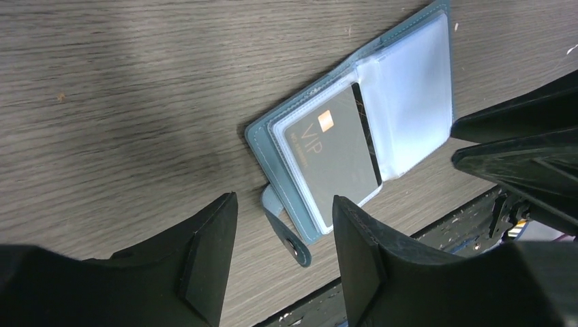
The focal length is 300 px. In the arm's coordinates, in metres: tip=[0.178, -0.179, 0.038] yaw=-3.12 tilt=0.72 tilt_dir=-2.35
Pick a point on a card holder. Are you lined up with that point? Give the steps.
Card holder: pixel (398, 69)
Going straight down, the gripper lands at: (258, 180)
Error right in the picture ≈ 0.088 m
Error up in the picture ≈ 0.059 m
Picture right, in the arm's axes = (cos(yaw), sin(yaw)) = (cos(-3.12), sin(-3.12)) = (-1.000, -0.022)
Picture up, in the arm's axes = (-sin(yaw), cos(yaw)) = (0.022, -1.000)
Move = error right * picture right + error up * picture up = 0.088 * (-1.000, -0.022) + 0.059 * (0.022, -1.000) = (-0.087, -0.061) m
New position = tip + move = (0.178, -0.179) + (-0.087, -0.061) = (0.091, -0.240) m
Distance to move = sqrt((-0.087)^2 + (-0.061)^2) = 0.106 m
Lined up (within 0.02 m)? 0.106 >= 0.02, so no
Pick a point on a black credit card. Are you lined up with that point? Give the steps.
Black credit card: pixel (328, 137)
Going straight down, the gripper lands at: (258, 180)
Error right in the picture ≈ 0.039 m
Error up in the picture ≈ 0.022 m
Picture right, in the arm's axes = (cos(yaw), sin(yaw)) = (cos(-3.12), sin(-3.12)) = (-1.000, -0.022)
Picture up, in the arm's axes = (-sin(yaw), cos(yaw)) = (0.022, -1.000)
Move = error right * picture right + error up * picture up = 0.039 * (-1.000, -0.022) + 0.022 * (0.022, -1.000) = (-0.039, -0.023) m
New position = tip + move = (0.178, -0.179) + (-0.039, -0.023) = (0.139, -0.202) m
Distance to move = sqrt((-0.039)^2 + (-0.023)^2) = 0.045 m
Lined up (within 0.02 m)? 0.045 >= 0.02, so no
